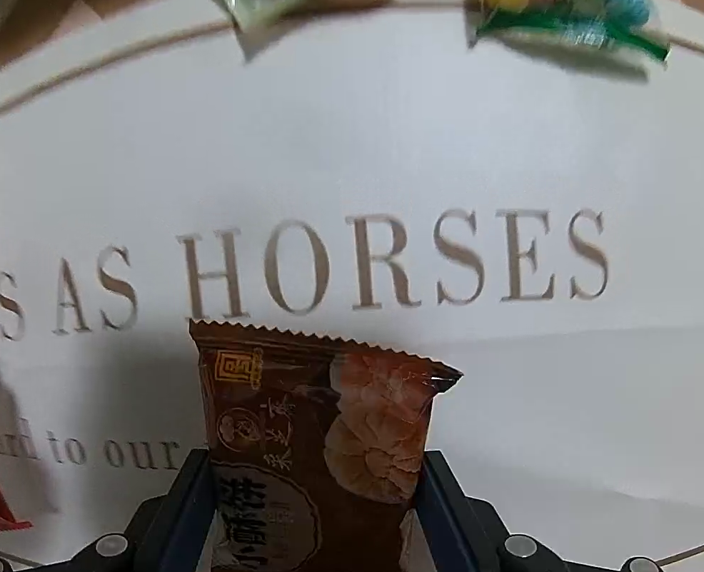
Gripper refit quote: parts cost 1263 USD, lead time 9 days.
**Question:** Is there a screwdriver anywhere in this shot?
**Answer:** No, there's no screwdriver in view.

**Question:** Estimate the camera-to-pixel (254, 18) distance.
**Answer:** about 0.133 meters

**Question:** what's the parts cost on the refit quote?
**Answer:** 1263 USD

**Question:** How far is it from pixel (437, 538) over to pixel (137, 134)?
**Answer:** about 0.156 meters

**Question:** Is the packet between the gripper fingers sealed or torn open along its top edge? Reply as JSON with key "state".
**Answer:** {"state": "sealed"}

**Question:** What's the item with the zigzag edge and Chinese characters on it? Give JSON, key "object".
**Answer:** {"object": "snack packet"}

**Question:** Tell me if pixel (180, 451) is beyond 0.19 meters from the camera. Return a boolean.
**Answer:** false

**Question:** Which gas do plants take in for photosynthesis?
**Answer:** Carbon dioxide

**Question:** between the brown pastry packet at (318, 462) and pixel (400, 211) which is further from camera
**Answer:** pixel (400, 211)

